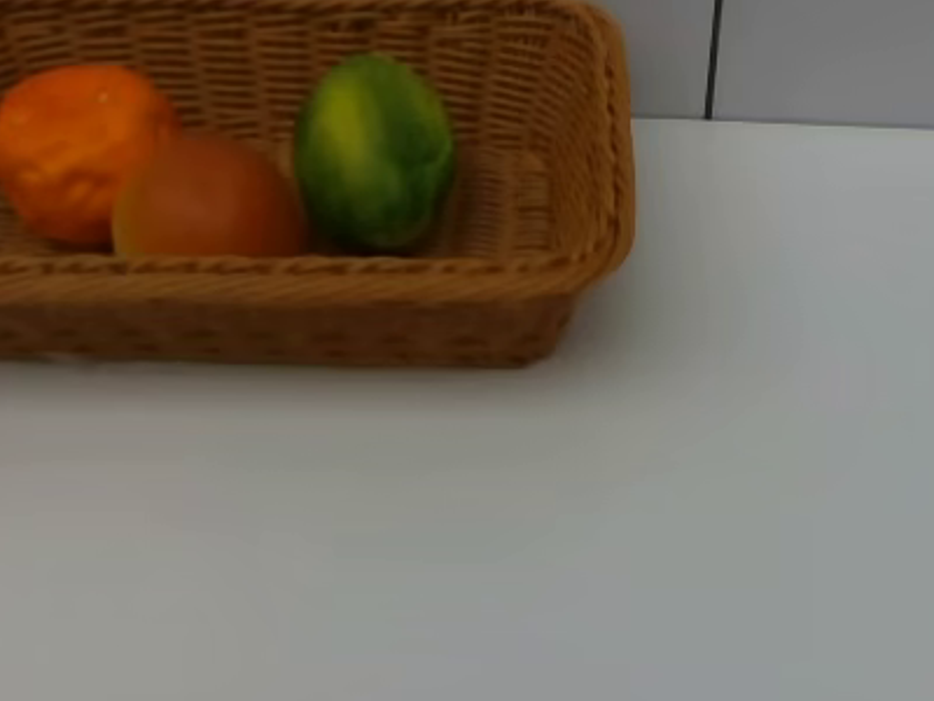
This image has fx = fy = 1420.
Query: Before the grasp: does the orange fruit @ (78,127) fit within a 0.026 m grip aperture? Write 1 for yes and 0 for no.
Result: 0
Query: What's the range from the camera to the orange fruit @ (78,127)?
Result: 0.528 m
